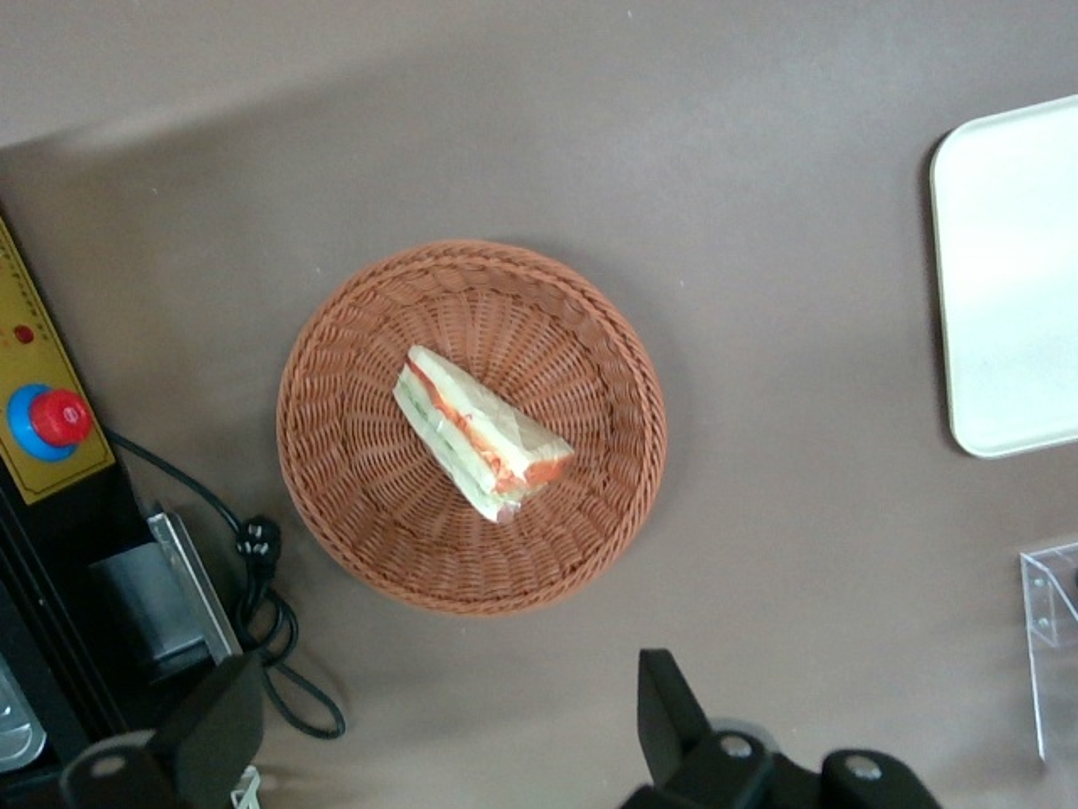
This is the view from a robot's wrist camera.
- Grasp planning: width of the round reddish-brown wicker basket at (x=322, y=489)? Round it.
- 29 centimetres
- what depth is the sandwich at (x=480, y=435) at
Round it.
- 45 centimetres
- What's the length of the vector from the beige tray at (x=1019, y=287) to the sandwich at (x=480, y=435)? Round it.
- 44 centimetres
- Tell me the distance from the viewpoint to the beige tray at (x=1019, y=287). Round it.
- 51 centimetres
